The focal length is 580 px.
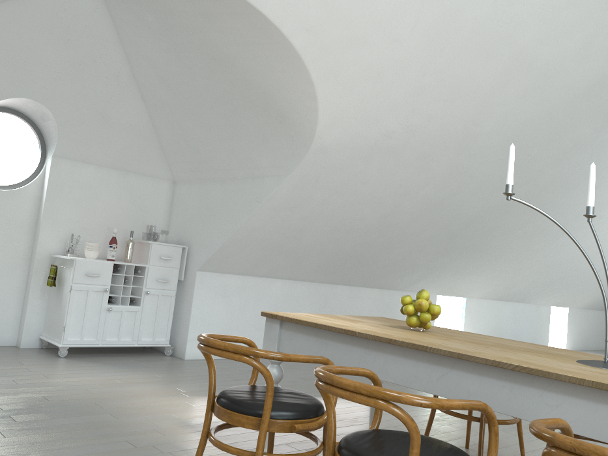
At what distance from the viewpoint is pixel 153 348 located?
21.1 feet

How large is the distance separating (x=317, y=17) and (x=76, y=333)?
3.63 meters

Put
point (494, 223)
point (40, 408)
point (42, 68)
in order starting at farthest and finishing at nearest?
1. point (494, 223)
2. point (42, 68)
3. point (40, 408)

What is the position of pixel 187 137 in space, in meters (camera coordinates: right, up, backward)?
(-1.16, 0.90, -5.75)

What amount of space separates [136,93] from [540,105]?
388 centimetres

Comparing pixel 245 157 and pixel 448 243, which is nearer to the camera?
pixel 245 157

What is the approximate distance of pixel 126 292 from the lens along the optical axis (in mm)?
5839

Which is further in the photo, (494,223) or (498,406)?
(494,223)

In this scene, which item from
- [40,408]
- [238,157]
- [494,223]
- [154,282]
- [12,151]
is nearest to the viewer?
[40,408]

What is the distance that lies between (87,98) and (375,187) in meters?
2.88

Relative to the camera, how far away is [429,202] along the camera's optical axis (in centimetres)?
641

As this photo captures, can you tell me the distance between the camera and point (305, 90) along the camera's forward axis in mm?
4403

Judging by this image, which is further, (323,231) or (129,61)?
(323,231)

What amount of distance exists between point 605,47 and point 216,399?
15.2ft

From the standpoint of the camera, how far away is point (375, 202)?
6.04 meters

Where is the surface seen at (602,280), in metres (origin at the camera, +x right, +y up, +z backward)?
(5.89, -1.03, -11.39)

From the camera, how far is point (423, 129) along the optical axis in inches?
205

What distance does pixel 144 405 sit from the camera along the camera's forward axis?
13.2ft

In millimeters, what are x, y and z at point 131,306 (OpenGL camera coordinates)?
(-1708, -778, -5785)

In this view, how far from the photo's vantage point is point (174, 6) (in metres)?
4.10

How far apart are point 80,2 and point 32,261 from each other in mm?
2534

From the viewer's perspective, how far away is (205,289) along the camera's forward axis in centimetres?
611

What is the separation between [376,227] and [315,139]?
1.96m
